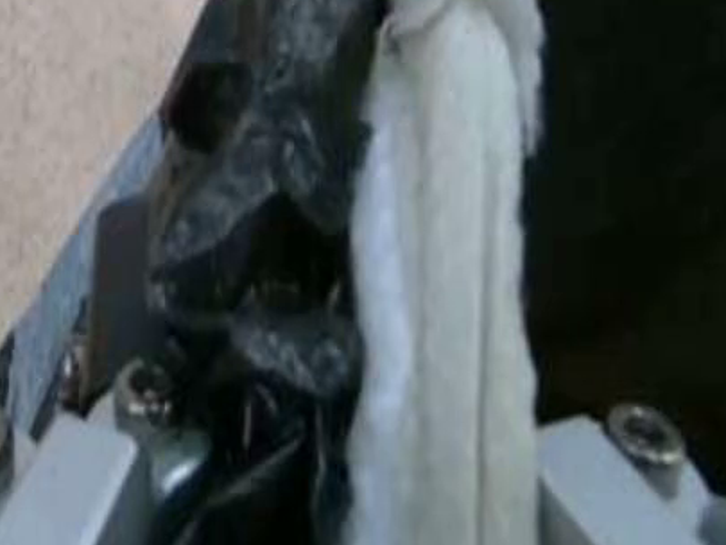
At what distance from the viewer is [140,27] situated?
2.076 ft

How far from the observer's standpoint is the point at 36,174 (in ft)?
1.722

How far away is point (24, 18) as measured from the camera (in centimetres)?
58.3

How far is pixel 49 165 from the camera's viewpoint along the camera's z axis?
0.532 metres

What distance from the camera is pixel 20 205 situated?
0.509 m
